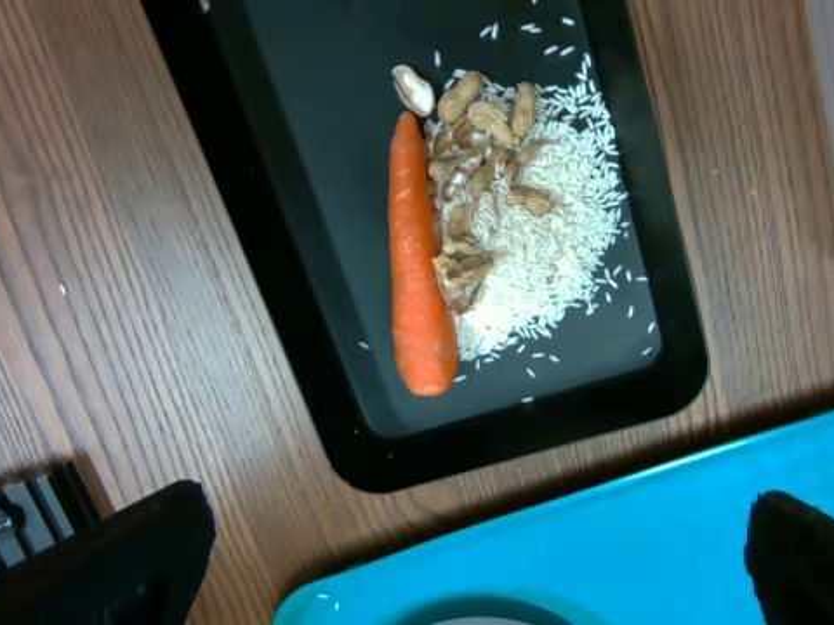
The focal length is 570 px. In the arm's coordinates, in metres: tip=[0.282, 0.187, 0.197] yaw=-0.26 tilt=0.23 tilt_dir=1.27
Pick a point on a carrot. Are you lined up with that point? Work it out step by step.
Carrot: pixel (423, 330)
Spot straight below the gripper: (477, 301)
Error right in the image ≈ -0.025 m
Error up in the image ≈ -0.014 m
Image right, in the arm's axes = (cos(yaw), sin(yaw)) = (cos(-0.26), sin(-0.26)) = (0.966, -0.257)
Image up, in the arm's axes = (-sin(yaw), cos(yaw)) = (0.257, 0.966)
Move = error right · image right + error up · image up = -0.025 · (0.966, -0.257) + (-0.014) · (0.257, 0.966) = (-0.028, -0.007) m
New position = tip + move = (0.282, 0.187) + (-0.028, -0.007) = (0.254, 0.180) m
Length of the move = √((-0.028)² + (-0.007)²) = 0.029 m
Lined up (within 0.02 m)? 0.029 ≥ 0.02, so no
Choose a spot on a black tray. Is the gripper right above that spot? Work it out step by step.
Black tray: pixel (280, 72)
Spot straight below the gripper: (477, 301)
Error right in the image ≈ -0.094 m
Error up in the image ≈ 0.106 m
Image right, in the arm's axes = (cos(yaw), sin(yaw)) = (cos(-0.26), sin(-0.26)) = (0.966, -0.257)
Image up, in the arm's axes = (-sin(yaw), cos(yaw)) = (0.257, 0.966)
Move = error right · image right + error up · image up = -0.094 · (0.966, -0.257) + 0.106 · (0.257, 0.966) = (-0.064, 0.127) m
New position = tip + move = (0.282, 0.187) + (-0.064, 0.127) = (0.218, 0.314) m
Length of the move = √((-0.064)² + 0.127²) = 0.142 m
Lined up (within 0.02 m)? 0.142 ≥ 0.02, so no
